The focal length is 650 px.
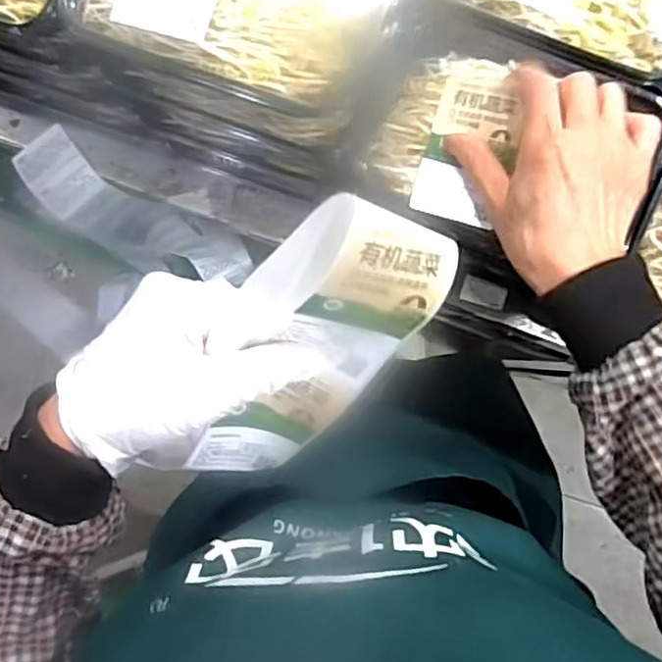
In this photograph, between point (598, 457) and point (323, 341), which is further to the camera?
point (598, 457)

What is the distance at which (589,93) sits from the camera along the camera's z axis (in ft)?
1.318

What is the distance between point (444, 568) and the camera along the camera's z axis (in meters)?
0.273

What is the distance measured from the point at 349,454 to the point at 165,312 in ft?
0.785

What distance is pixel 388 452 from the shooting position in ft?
1.583

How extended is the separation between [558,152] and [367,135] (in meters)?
0.131

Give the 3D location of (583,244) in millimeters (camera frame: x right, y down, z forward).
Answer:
(140, -48, 384)

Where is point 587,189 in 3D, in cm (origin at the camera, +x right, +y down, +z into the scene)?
(14.2, -7.9, 38.5)

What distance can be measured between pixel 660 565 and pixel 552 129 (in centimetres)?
24.7

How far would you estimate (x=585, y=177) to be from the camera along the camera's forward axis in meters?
0.385

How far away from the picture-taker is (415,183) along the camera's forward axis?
43.2 centimetres

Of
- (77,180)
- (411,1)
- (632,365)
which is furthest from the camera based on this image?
(77,180)

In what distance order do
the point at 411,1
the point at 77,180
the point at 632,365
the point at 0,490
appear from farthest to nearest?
1. the point at 77,180
2. the point at 411,1
3. the point at 632,365
4. the point at 0,490

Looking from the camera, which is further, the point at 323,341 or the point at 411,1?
the point at 411,1

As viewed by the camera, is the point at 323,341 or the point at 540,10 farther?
the point at 540,10

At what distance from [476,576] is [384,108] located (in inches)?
12.12

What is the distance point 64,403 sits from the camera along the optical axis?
273 millimetres

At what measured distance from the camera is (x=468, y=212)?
43.1cm

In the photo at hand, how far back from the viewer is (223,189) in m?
0.626

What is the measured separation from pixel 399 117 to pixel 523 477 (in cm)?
28.4

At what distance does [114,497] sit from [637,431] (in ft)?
0.923

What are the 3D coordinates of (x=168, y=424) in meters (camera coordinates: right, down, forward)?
(-0.071, 0.040, 0.273)

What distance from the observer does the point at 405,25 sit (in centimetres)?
44.2
